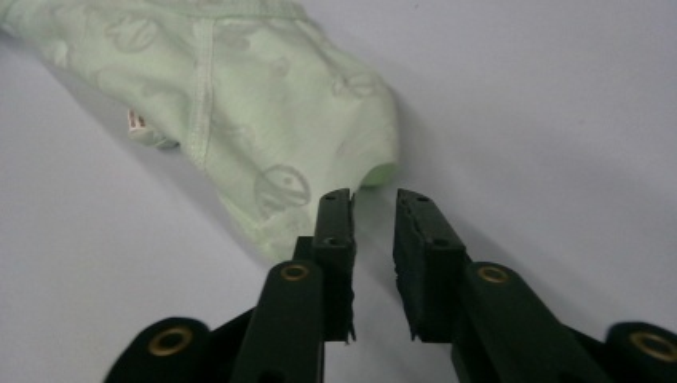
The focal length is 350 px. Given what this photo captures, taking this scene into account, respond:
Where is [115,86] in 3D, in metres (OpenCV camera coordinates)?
(-0.106, -0.050, 0.164)

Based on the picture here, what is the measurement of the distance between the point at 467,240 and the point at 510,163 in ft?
0.12

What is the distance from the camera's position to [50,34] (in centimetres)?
19.1

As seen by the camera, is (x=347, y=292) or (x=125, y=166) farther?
(x=125, y=166)

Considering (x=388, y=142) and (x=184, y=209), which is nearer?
(x=388, y=142)

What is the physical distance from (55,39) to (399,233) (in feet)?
0.72

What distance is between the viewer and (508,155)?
0.14 metres

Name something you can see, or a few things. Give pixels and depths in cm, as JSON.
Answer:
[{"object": "small label", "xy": [138, 123], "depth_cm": 16.8}, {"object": "cloth", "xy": [262, 102], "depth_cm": 13.1}]

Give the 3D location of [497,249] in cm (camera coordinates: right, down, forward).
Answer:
(5.7, 2.1, 12.4)

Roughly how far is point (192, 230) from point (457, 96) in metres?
0.13

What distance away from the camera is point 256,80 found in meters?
0.14

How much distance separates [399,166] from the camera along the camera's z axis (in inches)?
5.71

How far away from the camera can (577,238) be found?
0.397 feet

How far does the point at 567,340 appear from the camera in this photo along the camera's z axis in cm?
5.1

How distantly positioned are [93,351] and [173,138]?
91mm

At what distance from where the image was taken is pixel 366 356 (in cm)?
11.8

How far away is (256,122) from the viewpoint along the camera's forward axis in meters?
0.13

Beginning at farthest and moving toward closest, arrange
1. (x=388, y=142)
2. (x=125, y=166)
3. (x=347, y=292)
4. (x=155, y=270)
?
(x=125, y=166), (x=155, y=270), (x=388, y=142), (x=347, y=292)
